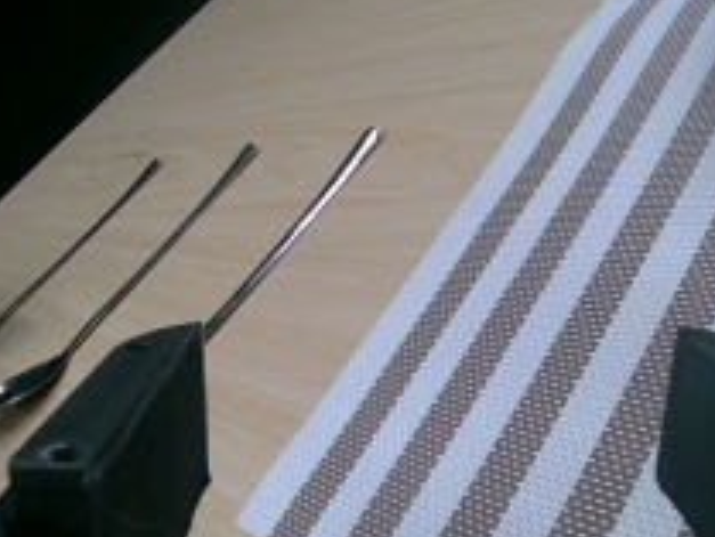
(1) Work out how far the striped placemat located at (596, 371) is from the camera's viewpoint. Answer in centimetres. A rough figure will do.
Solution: about 16 centimetres
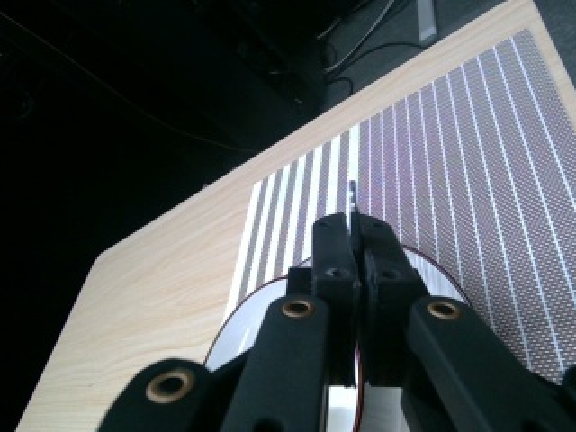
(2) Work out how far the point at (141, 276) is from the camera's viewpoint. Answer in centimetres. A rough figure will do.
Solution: about 57 centimetres
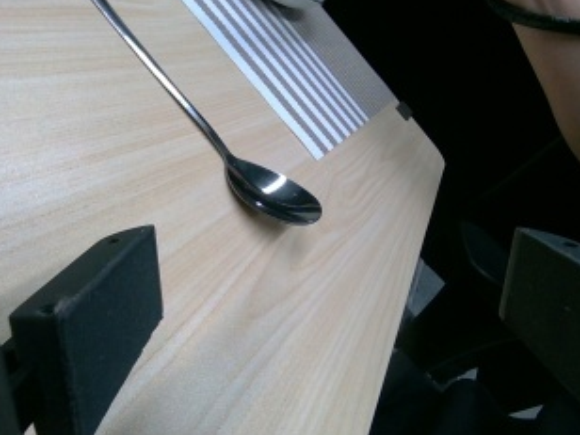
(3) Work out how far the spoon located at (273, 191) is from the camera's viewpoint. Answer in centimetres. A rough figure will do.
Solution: about 19 centimetres
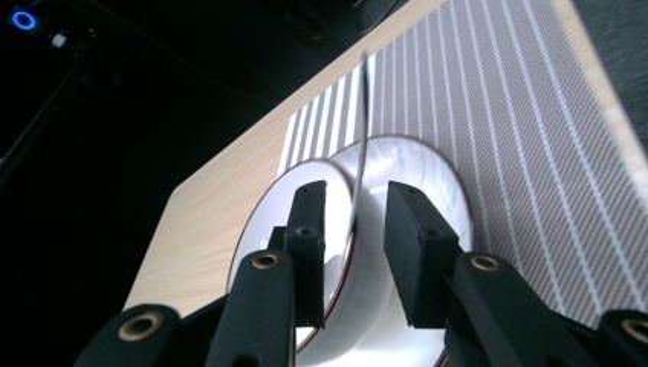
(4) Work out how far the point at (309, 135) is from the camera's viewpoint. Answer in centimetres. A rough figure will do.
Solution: about 39 centimetres
